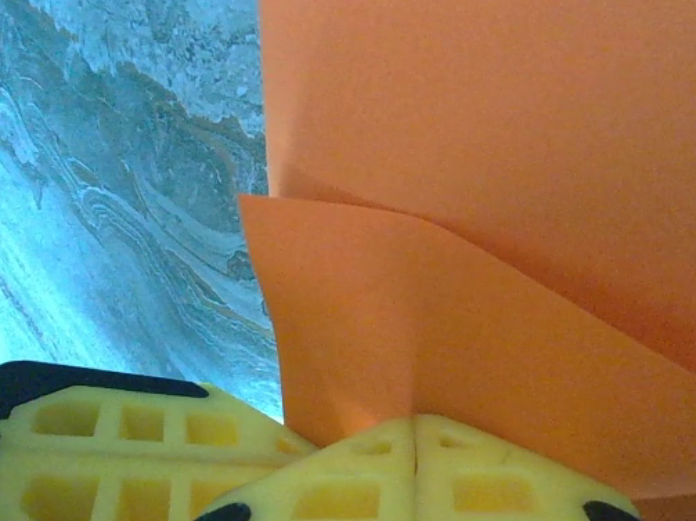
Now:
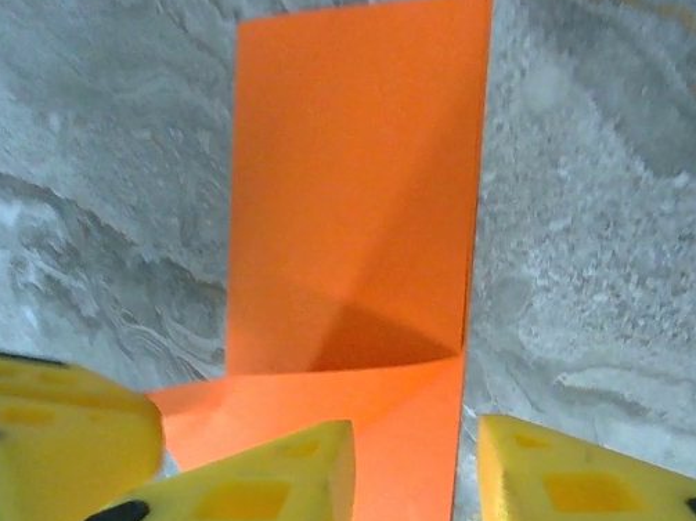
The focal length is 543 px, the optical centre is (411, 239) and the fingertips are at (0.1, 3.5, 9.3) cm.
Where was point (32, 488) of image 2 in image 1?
out of view
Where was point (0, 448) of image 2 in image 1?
out of view
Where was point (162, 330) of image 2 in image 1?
[138, 203]
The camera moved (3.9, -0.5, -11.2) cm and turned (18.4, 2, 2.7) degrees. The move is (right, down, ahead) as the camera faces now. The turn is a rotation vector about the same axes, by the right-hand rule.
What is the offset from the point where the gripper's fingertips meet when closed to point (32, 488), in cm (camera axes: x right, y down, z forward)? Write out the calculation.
In image 1: out of view, so can't triangulate
Depth by eye ≈ 10.7 cm
Right of the camera ≈ -7.6 cm
Down from the camera ≈ 5.0 cm
From the fingertips = (right, down, depth) - fingertips = (-7.6, 5.0, 10.7) - (0.1, 3.5, 9.3) = (-7.7, 1.5, 1.4) cm
If I closed now, would that point be between the fingertips? no
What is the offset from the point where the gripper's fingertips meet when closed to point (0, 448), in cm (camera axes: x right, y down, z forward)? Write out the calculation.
In image 1: out of view, so can't triangulate
Depth by eye ≈ 10.3 cm
Right of the camera = (x - centre x) * depth / focal length = (0 - 411) * 10.3 / 543 = -7.8 cm
Down from the camera = (y - centre y) * depth / focal length = (448 - 239) * 10.3 / 543 = 4.0 cm
From the fingertips = (right, down, depth) - fingertips = (-7.8, 4.0, 10.3) - (0.1, 3.5, 9.3) = (-7.9, 0.5, 1.0) cm
If I closed now, would that point be between the fingertips? no
